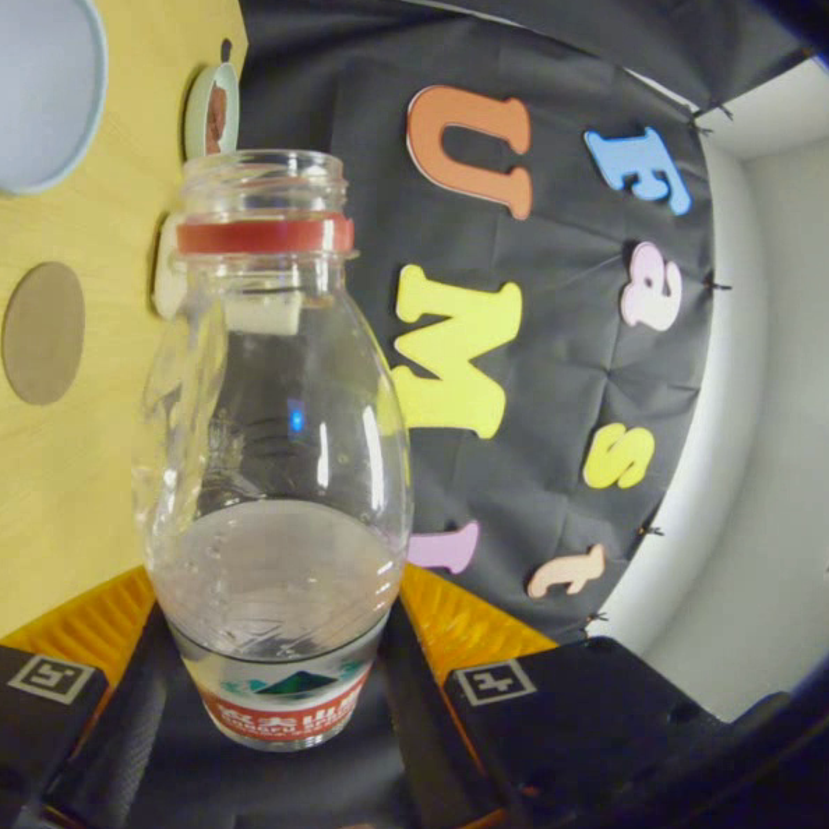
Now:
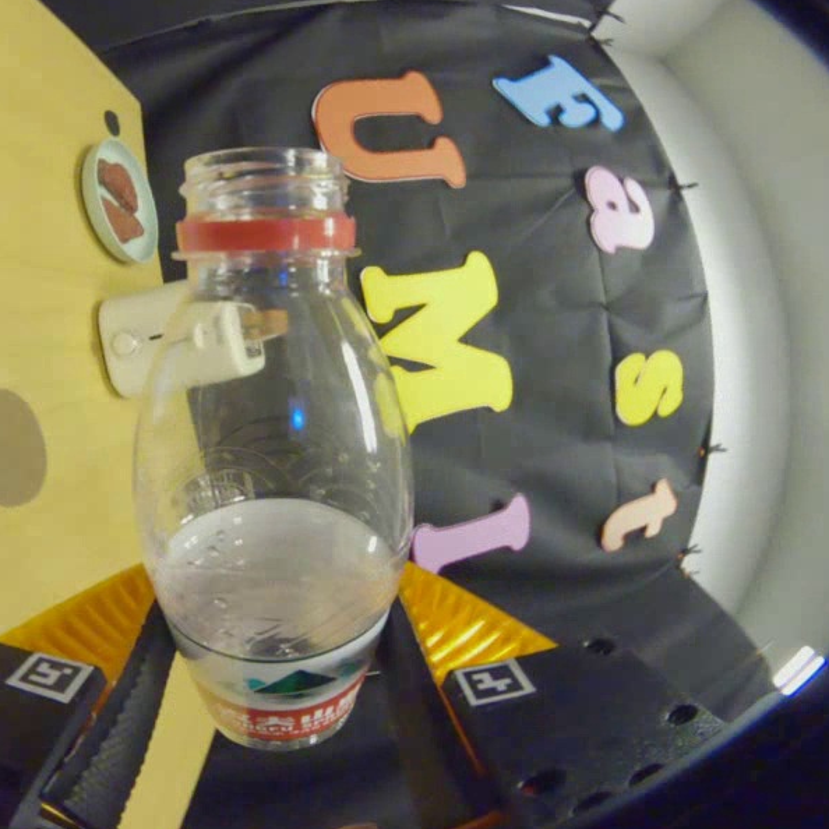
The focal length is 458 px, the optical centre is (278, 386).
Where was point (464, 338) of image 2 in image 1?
[475, 360]
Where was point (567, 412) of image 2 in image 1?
[540, 457]
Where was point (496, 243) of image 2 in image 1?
[534, 282]
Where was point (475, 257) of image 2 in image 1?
[510, 288]
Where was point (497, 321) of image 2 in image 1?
[509, 354]
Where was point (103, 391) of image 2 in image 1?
[144, 305]
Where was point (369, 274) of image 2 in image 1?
[409, 272]
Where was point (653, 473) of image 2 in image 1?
[594, 537]
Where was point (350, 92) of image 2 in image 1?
[451, 99]
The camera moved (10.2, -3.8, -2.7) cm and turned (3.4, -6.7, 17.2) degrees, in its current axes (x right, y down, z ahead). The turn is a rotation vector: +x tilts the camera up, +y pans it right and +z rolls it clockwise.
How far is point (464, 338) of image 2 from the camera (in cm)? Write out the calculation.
Same point in image 1: (475, 360)
Lens distortion: too large to triangulate
Depth ≈ 85.8 cm
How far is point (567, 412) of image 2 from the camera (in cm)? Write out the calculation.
Same point in image 1: (540, 457)
Lens distortion: too large to triangulate
Depth ≈ 88.8 cm
